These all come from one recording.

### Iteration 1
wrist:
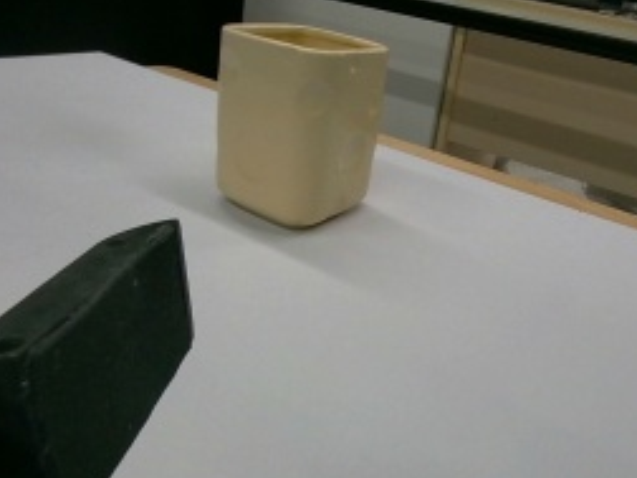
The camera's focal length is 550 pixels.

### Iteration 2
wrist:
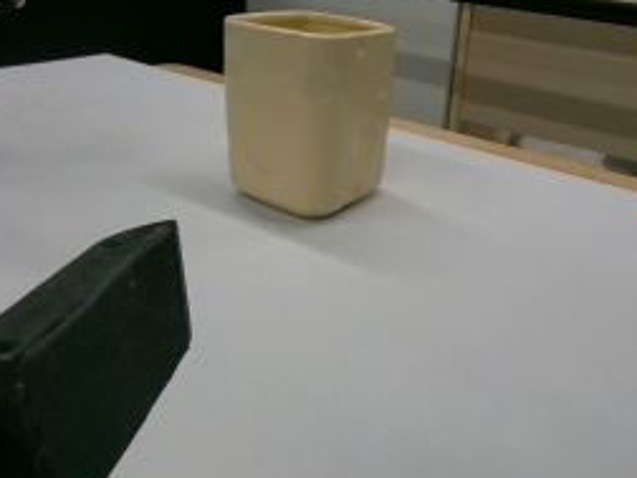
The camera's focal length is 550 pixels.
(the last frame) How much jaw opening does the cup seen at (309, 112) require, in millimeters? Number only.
99
